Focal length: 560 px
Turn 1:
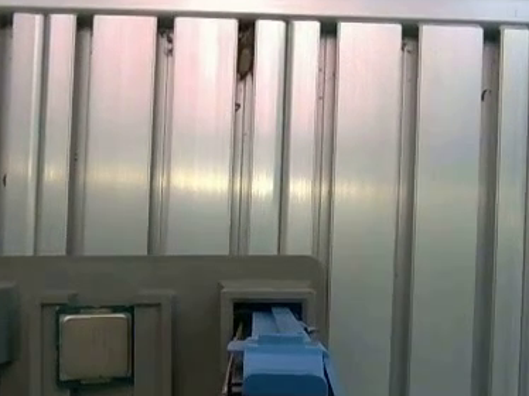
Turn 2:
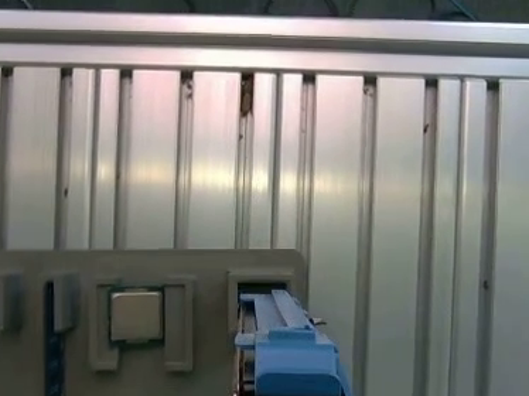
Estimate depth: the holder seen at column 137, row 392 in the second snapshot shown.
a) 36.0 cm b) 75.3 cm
a
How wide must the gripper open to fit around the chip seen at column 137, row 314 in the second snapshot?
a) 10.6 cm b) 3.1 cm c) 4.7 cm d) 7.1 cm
b
